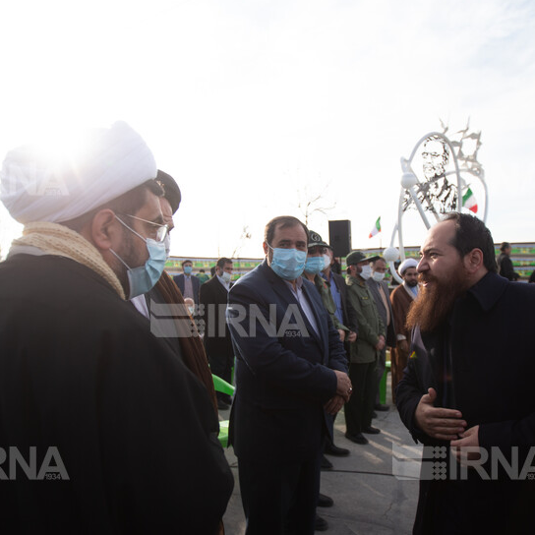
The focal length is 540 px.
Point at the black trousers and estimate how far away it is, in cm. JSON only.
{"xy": [278, 521], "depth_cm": 229.7}
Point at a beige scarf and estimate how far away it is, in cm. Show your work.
Pixel: (67, 248)
Edge pixels: (24, 225), (124, 290)
Span in pixels = √((124 − 24)² + (290 − 225)²) = 119 px
True span ≈ 27.3 cm
Distance from the camera = focal length × true span / span in pixels = 540 × 27.3 / 119 = 123.9 cm
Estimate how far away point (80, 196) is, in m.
1.297
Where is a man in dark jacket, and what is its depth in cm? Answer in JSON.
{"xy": [501, 426], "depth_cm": 168.7}
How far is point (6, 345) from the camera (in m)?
1.044
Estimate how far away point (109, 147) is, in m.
1.350
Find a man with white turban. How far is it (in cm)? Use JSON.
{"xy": [44, 410], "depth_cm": 105.3}
